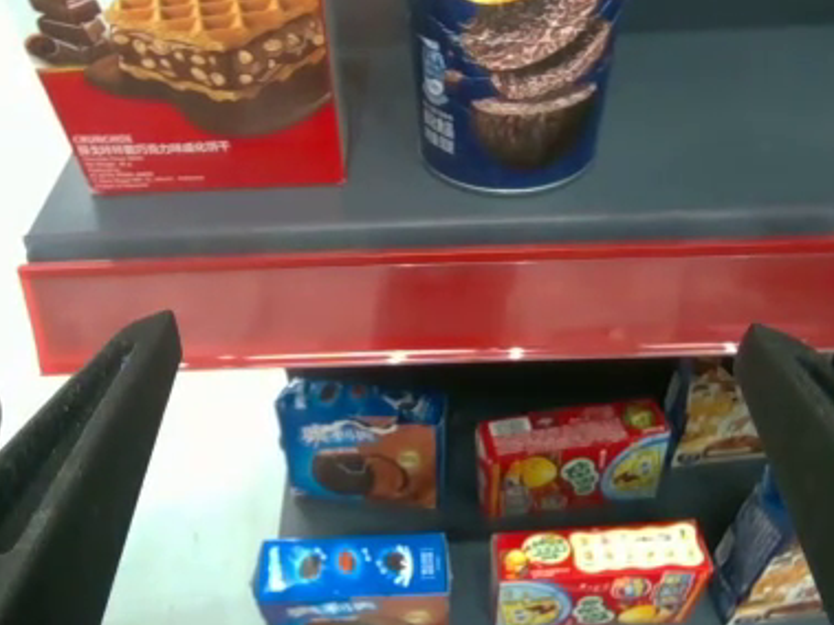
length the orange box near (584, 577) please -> Roughly 14.2 cm
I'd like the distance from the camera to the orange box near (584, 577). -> Roughly 46.0 cm
